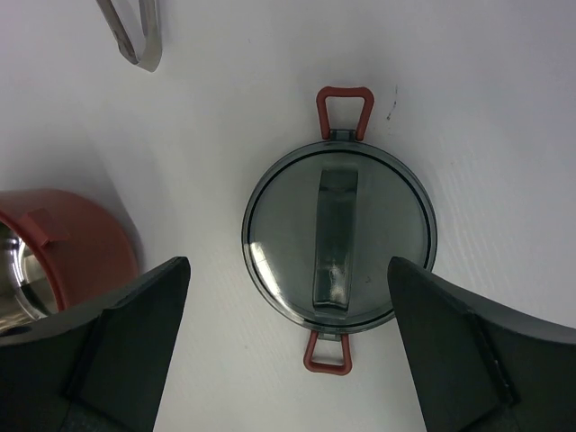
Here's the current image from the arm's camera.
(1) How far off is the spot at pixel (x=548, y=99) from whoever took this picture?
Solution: 9.1 in.
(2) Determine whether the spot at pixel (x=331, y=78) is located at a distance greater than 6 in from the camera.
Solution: Yes.
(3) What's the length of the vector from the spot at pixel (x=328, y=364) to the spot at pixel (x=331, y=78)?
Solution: 8.7 in.
